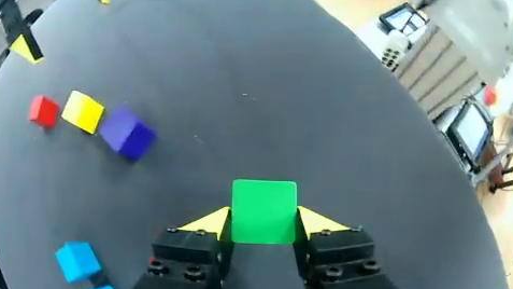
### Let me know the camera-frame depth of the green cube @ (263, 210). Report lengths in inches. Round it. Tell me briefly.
I'd estimate 4 inches.

